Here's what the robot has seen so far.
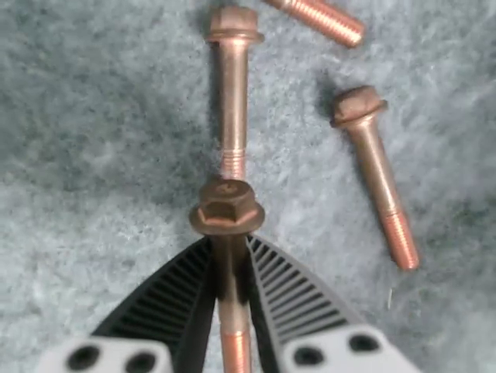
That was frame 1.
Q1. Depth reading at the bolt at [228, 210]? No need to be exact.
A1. Approximately 10 centimetres.

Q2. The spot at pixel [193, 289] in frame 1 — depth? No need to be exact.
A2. About 10 centimetres.

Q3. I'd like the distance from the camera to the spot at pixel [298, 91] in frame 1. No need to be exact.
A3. It's about 13 centimetres away.

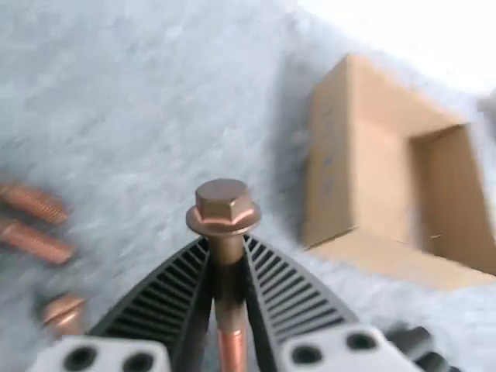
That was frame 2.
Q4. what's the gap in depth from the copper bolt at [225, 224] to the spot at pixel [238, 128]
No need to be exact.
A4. 16 centimetres farther.

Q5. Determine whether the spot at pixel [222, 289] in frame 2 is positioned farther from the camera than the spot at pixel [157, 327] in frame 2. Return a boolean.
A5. True

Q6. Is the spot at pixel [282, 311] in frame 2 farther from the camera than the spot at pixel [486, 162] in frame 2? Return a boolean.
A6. False

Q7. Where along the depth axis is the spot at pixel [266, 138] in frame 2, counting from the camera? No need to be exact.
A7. Roughly 27 centimetres.

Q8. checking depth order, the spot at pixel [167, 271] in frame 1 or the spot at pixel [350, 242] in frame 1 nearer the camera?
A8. Should be the spot at pixel [167, 271] in frame 1.

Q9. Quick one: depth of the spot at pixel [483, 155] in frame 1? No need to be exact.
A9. Approximately 14 centimetres.

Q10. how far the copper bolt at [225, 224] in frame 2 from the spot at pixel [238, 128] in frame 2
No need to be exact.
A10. It's about 17 centimetres.

